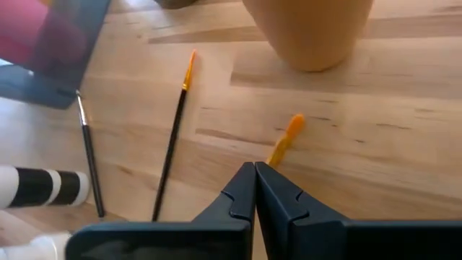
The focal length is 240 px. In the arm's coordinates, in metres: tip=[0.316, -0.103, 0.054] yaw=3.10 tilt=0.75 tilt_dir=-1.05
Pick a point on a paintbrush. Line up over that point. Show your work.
Paintbrush: at (284, 141)
Spot straight below the gripper: (292, 179)
Error right in the image ≈ -0.005 m
Error up in the image ≈ 0.028 m
Image right, in the arm's axes = (cos(yaw), sin(yaw)) = (cos(3.10), sin(3.10)) = (-0.999, 0.042)
Image up, in the arm's axes = (-sin(yaw), cos(yaw)) = (-0.042, -0.999)
Move = error right × image right + error up × image up = -0.005 × (-0.999, 0.042) + 0.028 × (-0.042, -0.999) = (0.004, -0.028) m
Goal = tip + move = (0.316, -0.103) + (0.004, -0.028) = (0.320, -0.131) m
Length of the move = √(0.004² + (-0.028)²) = 0.028 m
Lined up to begin with (within 0.02 m)? 0.028 ≥ 0.02, so no
